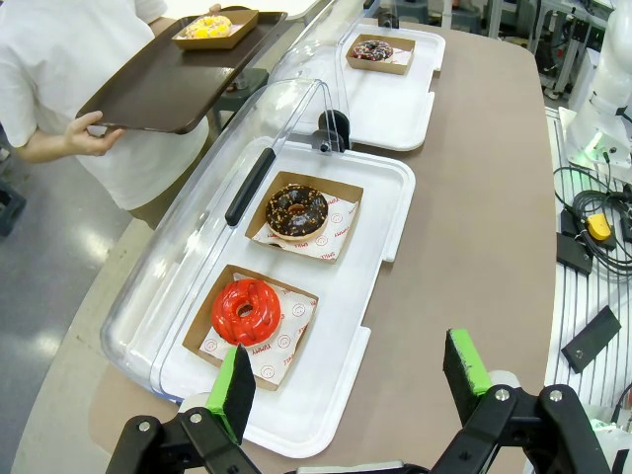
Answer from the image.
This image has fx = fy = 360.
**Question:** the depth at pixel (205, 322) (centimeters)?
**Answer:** 46.0

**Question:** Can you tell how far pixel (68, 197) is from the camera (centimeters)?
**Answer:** 188.6

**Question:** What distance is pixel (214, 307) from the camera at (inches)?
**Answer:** 17.8

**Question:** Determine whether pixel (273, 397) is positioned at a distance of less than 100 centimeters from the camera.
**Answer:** Yes.

